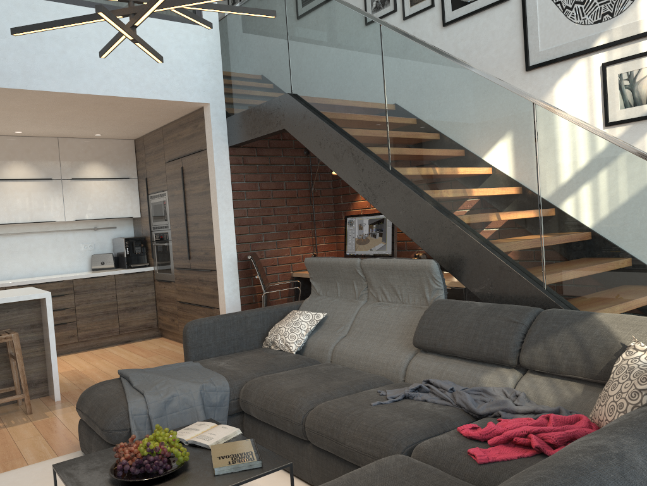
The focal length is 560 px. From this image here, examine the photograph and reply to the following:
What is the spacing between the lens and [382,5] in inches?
203

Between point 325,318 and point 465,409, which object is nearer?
point 465,409

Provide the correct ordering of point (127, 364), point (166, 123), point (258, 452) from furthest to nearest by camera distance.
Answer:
point (166, 123) → point (127, 364) → point (258, 452)

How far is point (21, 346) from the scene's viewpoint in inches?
173

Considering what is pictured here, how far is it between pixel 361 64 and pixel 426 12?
1.40 metres

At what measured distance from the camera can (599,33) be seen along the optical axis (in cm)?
363

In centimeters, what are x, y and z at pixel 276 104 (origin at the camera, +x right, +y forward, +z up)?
(-38, 456, 112)

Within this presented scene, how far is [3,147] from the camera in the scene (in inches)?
235

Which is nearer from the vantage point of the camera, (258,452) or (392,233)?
(258,452)

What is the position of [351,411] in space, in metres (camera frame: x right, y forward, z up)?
(0.12, 2.43, -0.73)

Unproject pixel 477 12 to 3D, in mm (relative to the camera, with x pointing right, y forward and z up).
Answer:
(1198, 4345, 1786)

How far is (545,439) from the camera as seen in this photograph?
6.28 ft

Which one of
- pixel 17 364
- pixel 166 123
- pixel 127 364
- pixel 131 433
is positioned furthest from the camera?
pixel 166 123

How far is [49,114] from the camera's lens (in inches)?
202

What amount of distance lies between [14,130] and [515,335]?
17.6 ft

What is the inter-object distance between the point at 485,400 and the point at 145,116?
440 cm

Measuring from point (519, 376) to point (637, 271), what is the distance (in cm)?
69

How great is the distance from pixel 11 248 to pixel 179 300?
2.03 meters

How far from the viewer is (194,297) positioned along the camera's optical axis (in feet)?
18.9

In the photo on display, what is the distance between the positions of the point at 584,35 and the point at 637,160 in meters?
1.67

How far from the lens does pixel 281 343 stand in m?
3.73

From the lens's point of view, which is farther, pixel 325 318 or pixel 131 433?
pixel 325 318

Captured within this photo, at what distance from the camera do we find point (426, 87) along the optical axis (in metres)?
3.34
